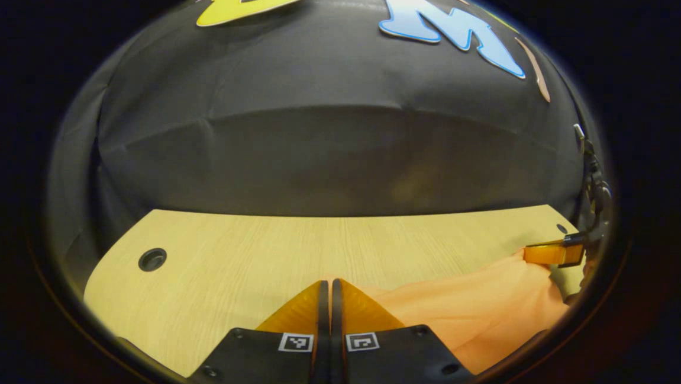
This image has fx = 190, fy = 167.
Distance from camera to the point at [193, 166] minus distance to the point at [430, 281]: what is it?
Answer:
Around 9.5 cm, I think.
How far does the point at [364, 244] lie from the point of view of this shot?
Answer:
Approximately 24.0 cm.
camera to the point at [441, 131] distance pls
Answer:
26.5 cm.
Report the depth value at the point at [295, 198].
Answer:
It's 30.0 cm away.
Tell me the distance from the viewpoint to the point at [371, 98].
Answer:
Looks like 24.5 cm.
